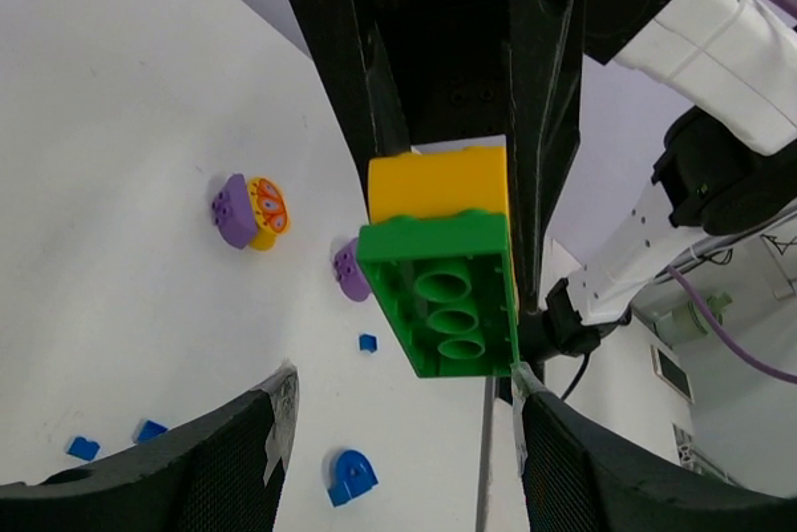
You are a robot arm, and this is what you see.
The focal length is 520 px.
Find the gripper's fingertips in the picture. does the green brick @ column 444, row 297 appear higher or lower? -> higher
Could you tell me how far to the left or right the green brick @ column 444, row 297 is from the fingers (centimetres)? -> 1.1 right
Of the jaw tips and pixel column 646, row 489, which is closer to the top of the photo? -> the jaw tips
